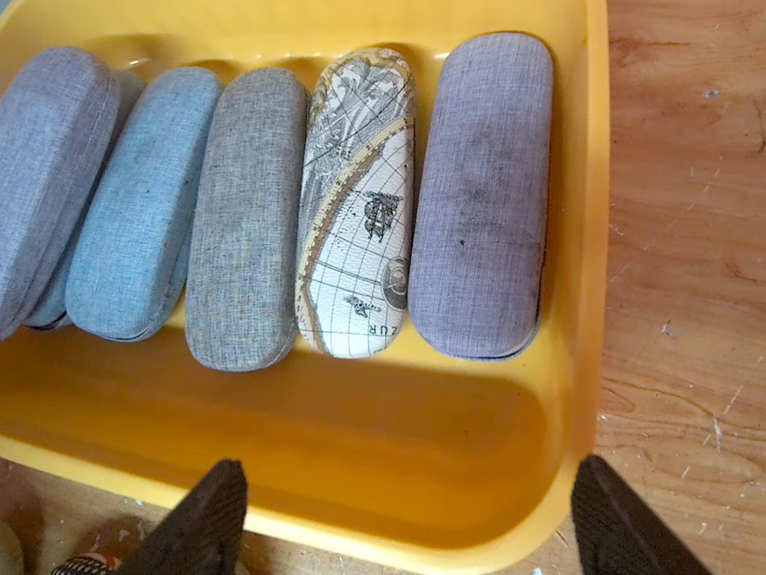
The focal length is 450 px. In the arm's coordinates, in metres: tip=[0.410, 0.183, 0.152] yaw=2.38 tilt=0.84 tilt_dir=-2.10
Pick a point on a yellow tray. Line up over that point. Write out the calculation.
Yellow tray: at (408, 454)
Spot straight below the gripper: (481, 440)
Offset right in the picture ≈ -0.036 m
Offset up in the picture ≈ -0.006 m
Picture right, in the arm's axes = (cos(yaw), sin(yaw)) = (cos(2.38), sin(2.38)) = (-0.724, 0.690)
Picture up, in the arm's axes = (-sin(yaw), cos(yaw)) = (-0.690, -0.724)
Move = offset right × picture right + offset up × picture up = -0.036 × (-0.724, 0.690) + (-0.006) × (-0.690, -0.724) = (0.030, -0.020) m
Goal = tip + move = (0.410, 0.183) + (0.030, -0.020) = (0.440, 0.163) m
Distance to move = √(0.030² + (-0.020)²) = 0.036 m
Already lined up (within 0.02 m)? 0.036 ≥ 0.02, so no
